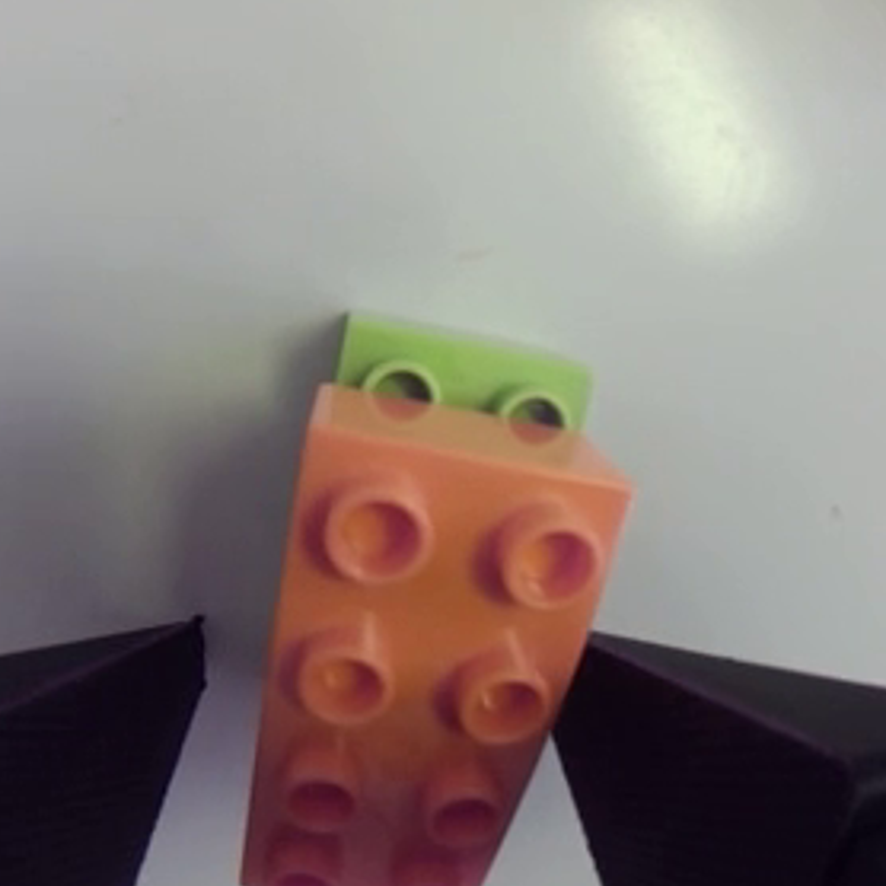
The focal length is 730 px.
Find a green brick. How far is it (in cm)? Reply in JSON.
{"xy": [466, 368], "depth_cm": 10.3}
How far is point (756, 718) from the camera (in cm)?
6.1
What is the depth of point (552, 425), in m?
0.104
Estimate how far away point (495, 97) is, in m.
0.094
